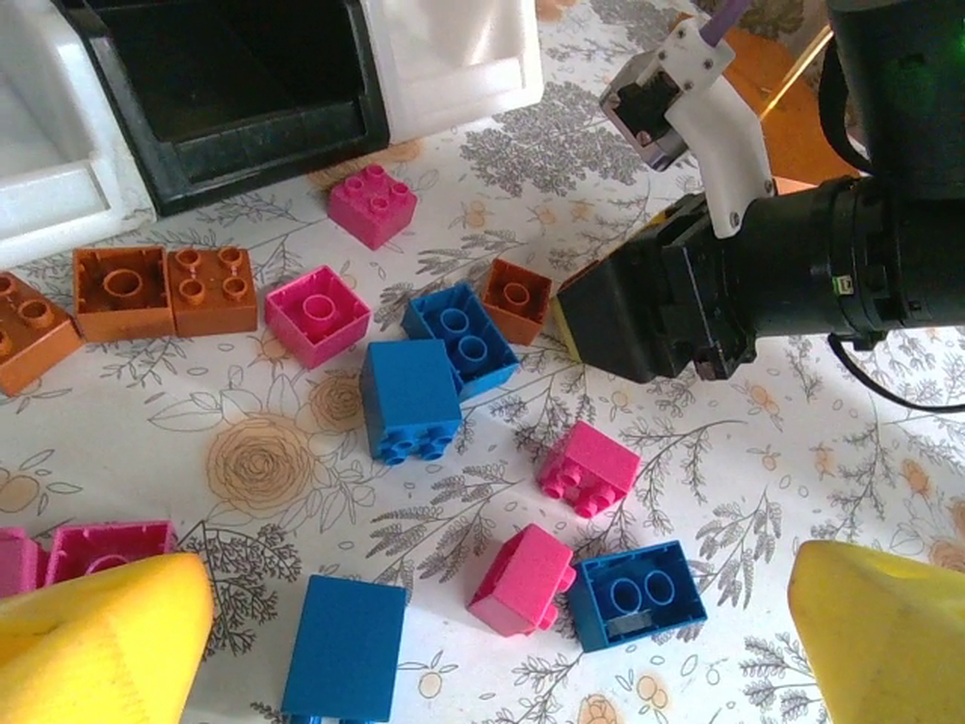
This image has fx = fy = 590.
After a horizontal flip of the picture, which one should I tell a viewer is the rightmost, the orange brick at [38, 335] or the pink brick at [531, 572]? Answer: the orange brick
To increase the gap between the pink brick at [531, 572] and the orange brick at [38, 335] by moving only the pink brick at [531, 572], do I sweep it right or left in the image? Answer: right
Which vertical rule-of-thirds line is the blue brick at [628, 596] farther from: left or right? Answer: left
